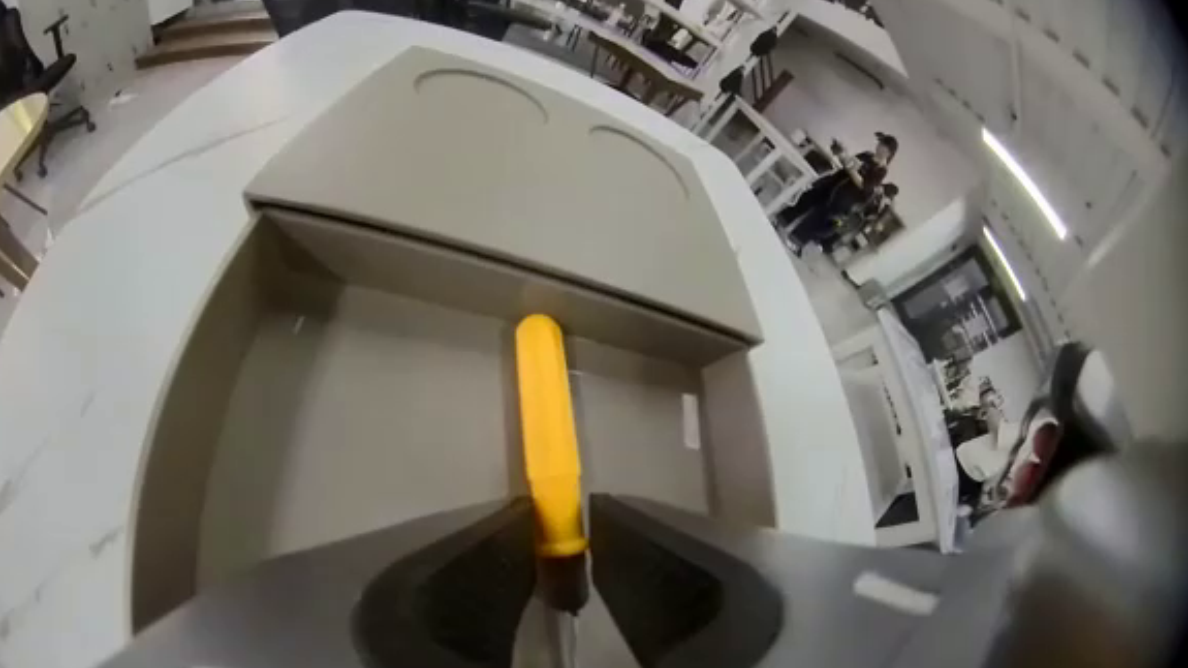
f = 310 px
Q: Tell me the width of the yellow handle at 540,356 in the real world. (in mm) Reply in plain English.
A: The span of the yellow handle at 540,356 from edge to edge is 19 mm.
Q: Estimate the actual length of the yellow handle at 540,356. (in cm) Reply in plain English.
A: The longest measurement of the yellow handle at 540,356 is around 9.6 cm.
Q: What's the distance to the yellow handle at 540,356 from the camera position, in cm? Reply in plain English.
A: Seen from the camera, the yellow handle at 540,356 lies at a depth of 12.9 cm.
